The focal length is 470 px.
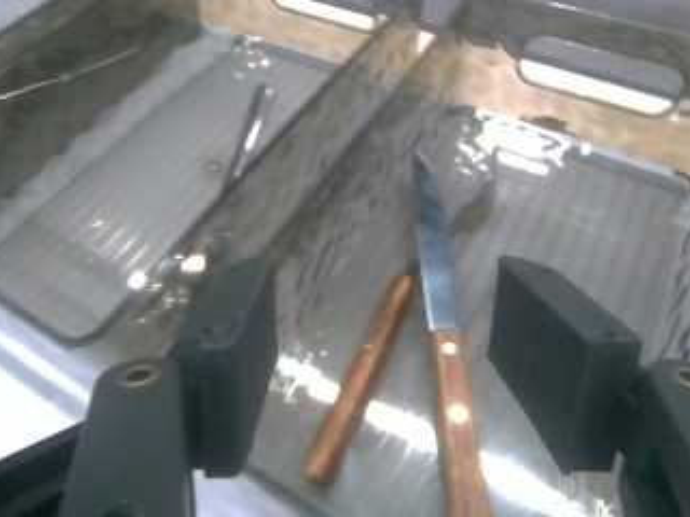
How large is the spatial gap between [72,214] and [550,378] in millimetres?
277

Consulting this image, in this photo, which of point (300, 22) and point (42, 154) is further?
point (300, 22)

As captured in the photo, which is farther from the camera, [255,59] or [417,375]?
[255,59]

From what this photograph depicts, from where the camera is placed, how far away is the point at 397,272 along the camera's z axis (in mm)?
242

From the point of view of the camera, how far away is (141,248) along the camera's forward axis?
0.842 ft

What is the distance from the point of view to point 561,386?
0.252ft

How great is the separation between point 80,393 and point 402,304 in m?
0.155

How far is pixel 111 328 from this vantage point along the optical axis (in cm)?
15.1

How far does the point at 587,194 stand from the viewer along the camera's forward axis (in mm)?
271

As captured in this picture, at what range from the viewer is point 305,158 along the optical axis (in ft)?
0.728

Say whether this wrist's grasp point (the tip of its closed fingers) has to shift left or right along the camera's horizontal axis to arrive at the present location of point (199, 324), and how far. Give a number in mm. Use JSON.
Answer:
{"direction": "left", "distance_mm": 31}

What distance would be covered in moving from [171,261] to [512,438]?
0.507ft

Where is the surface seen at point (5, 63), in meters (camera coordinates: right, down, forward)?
(-0.178, -0.102, 0.243)

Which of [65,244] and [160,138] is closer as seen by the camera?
[65,244]

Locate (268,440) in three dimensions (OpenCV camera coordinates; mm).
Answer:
(-33, 78, 199)

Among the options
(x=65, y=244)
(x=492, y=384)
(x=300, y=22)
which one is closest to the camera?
(x=492, y=384)

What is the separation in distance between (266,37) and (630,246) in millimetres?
290

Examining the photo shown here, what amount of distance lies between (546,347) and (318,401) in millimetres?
143

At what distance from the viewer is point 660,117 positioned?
0.840 ft

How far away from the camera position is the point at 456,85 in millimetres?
294

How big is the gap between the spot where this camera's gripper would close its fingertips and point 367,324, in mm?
117

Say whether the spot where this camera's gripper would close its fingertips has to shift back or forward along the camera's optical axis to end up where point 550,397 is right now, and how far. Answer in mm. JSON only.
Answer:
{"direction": "back", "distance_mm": 32}

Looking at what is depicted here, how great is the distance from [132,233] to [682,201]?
312 millimetres

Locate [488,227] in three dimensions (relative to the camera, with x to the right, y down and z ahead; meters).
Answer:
(0.079, -0.017, 0.260)

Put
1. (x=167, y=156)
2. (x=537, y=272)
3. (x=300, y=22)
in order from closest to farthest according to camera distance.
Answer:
1. (x=537, y=272)
2. (x=167, y=156)
3. (x=300, y=22)

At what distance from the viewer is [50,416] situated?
0.686 ft

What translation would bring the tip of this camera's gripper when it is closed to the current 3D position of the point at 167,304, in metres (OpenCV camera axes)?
(-0.074, 0.011, 0.060)
